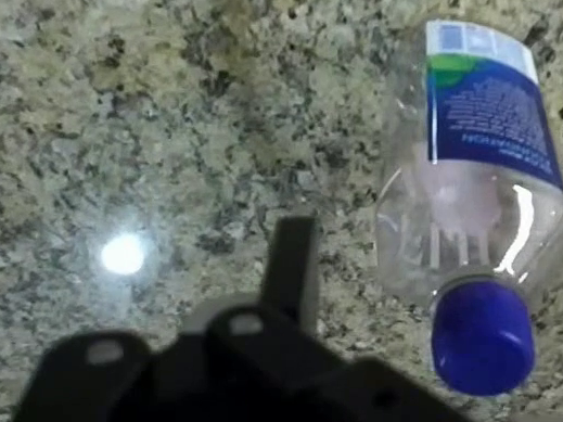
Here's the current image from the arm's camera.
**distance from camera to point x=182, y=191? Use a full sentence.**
Looking through the camera, point x=182, y=191 is about 17 inches away.

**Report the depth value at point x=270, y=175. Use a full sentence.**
Measured from the camera, point x=270, y=175 is 17 inches away.

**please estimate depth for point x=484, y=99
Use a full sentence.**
The picture puts point x=484, y=99 at a depth of 11 inches.

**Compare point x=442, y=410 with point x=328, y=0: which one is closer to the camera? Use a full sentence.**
Measured from the camera, the closer of point x=442, y=410 and point x=328, y=0 is point x=442, y=410.

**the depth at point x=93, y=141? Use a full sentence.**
From the viewpoint of this photo, point x=93, y=141 is 17 inches away.

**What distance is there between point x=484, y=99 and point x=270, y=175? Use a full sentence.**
Measured point to point, point x=484, y=99 and point x=270, y=175 are 6 inches apart.

